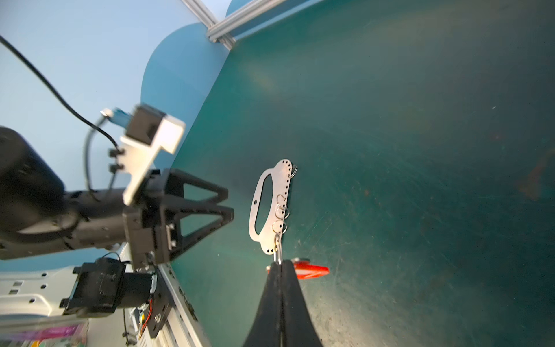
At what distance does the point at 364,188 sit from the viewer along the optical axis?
25.6 centimetres

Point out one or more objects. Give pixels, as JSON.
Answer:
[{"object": "keys", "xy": [312, 270]}]

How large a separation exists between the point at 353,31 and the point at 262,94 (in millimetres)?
239

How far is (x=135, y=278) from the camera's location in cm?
42.0

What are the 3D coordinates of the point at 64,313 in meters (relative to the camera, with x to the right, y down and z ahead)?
(-0.348, 0.236, 0.316)

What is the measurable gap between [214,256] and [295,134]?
274 millimetres

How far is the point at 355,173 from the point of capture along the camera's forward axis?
0.272 metres

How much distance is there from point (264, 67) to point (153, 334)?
0.628 m

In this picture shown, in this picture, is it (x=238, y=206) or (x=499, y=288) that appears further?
(x=238, y=206)

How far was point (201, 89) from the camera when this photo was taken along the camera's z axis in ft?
2.494

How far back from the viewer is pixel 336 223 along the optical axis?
0.260 meters

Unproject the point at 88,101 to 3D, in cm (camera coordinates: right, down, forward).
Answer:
(-55.7, -15.2, 56.4)

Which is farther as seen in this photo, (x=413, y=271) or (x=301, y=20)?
(x=301, y=20)

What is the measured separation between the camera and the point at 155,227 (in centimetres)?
19.4

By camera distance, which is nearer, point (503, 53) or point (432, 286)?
point (432, 286)

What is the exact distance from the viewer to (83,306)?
1.083 feet

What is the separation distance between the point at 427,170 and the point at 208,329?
393mm

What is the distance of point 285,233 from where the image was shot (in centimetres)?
30.2
